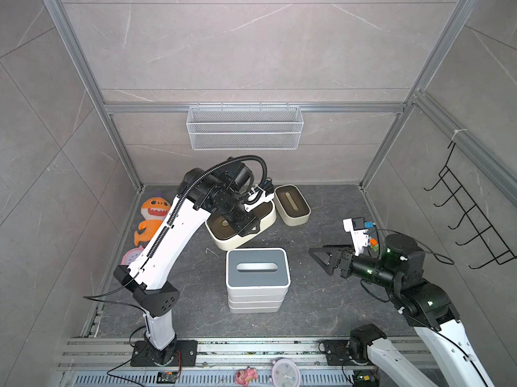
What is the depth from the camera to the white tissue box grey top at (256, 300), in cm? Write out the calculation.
Actual size ≈ 17.5 cm
Edges: (228, 301), (284, 300)
Size in the image = √((284 − 228)² + (301 − 300)²) = 56 px
Focal length ≈ 240 px
Distance from the camera = focal length × actual size ÷ size in the image = 240 × 17.5 ÷ 56 = 75.0 cm
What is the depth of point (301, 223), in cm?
106.1
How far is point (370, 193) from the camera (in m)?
1.26
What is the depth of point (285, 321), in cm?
81.4
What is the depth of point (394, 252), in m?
0.48
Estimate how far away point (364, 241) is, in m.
0.57
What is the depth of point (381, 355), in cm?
59.8
